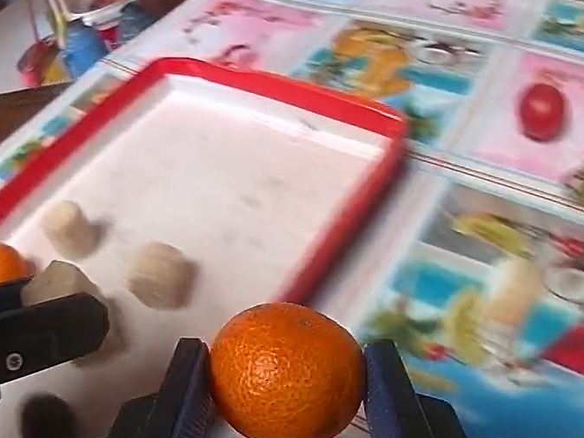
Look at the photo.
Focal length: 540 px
If you were moving the beige chunk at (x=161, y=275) instead, would you move it left or right, as the camera sees it, to put it dead centre?
Right.
If this photo were rotated 90 degrees counterclockwise, would the beige chunk end up nearer the top or bottom?
Bottom.
